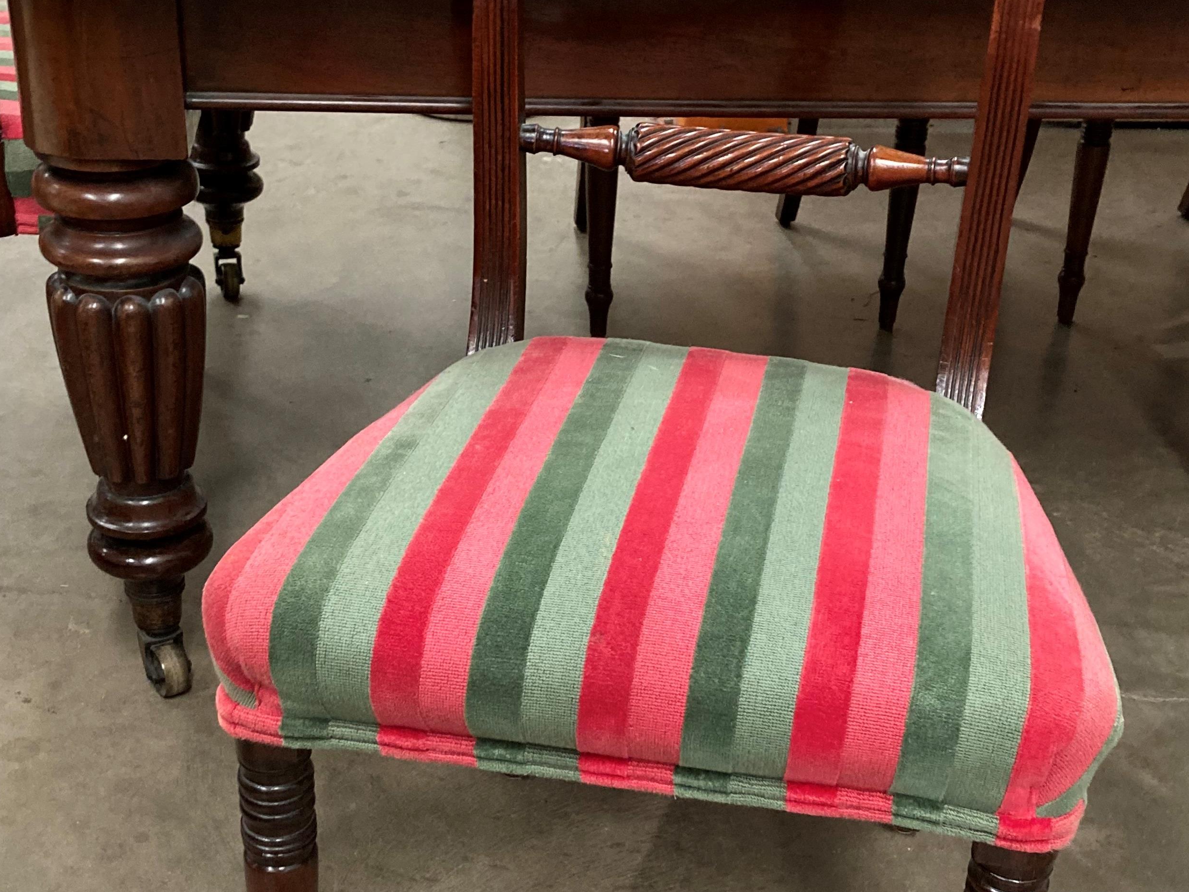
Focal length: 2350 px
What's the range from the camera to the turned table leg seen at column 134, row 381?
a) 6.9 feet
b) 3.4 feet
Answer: a
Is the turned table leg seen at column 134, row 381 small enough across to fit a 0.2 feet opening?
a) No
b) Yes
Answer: a
